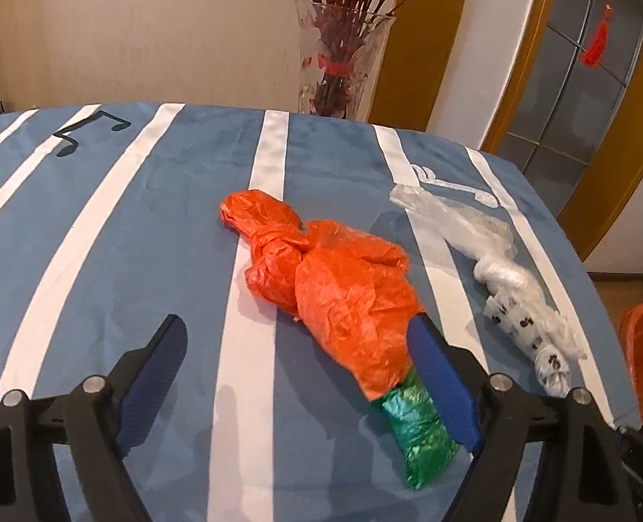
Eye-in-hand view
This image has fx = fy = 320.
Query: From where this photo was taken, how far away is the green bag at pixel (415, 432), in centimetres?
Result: 12.4 cm.
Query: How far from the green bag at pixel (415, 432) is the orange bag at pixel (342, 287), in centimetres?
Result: 7.6 cm.
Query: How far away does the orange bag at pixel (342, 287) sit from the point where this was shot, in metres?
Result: 0.146 m.
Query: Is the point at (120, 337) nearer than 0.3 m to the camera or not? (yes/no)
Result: Yes.
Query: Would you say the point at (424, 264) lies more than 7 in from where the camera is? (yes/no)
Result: Yes.
